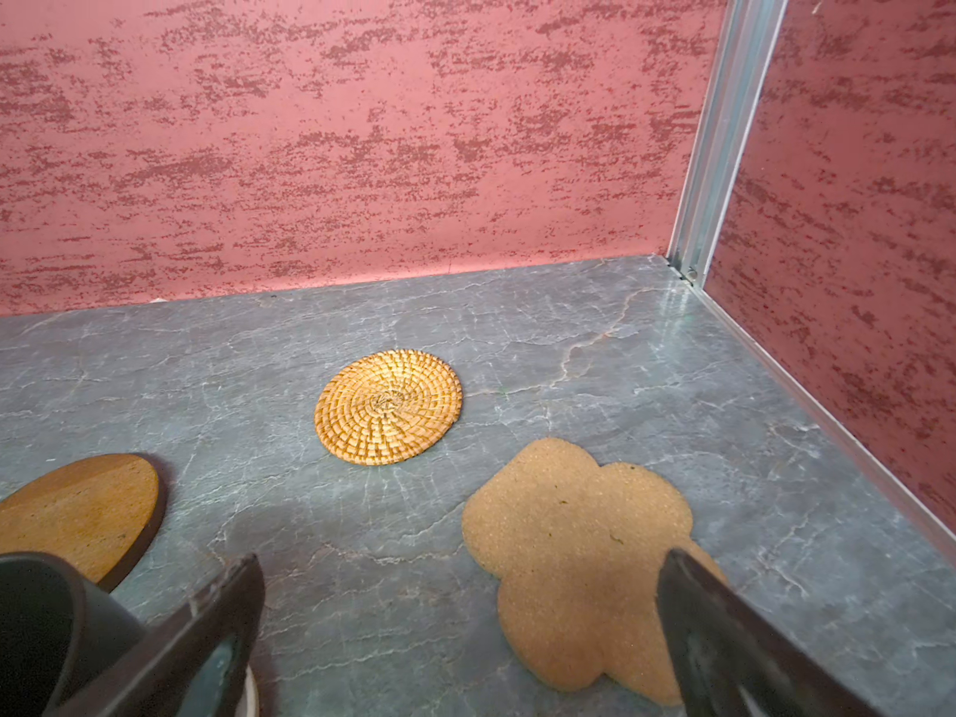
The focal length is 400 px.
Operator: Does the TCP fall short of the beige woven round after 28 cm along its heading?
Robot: nope
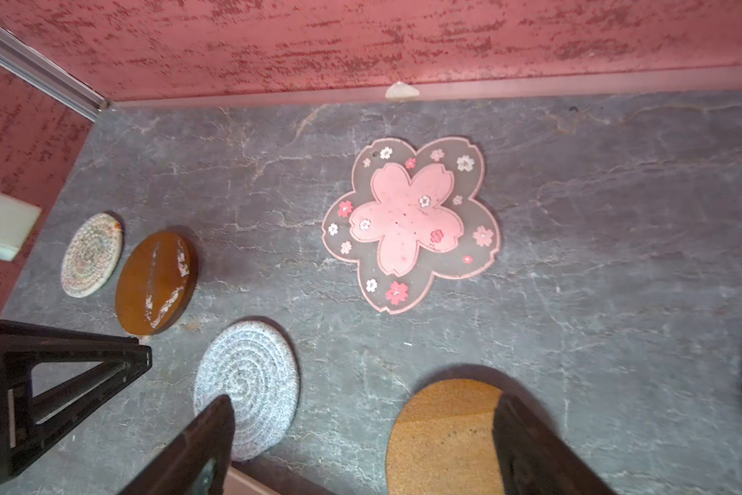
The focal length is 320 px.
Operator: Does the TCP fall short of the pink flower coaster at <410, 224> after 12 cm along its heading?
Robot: yep
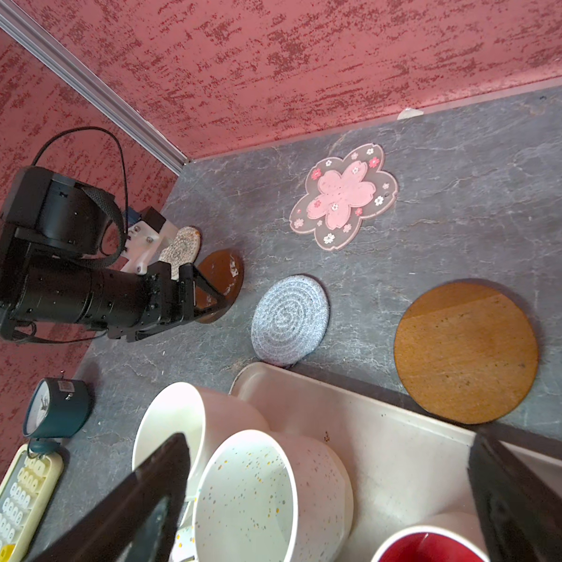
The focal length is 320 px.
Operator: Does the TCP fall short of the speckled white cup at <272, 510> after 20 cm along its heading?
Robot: nope
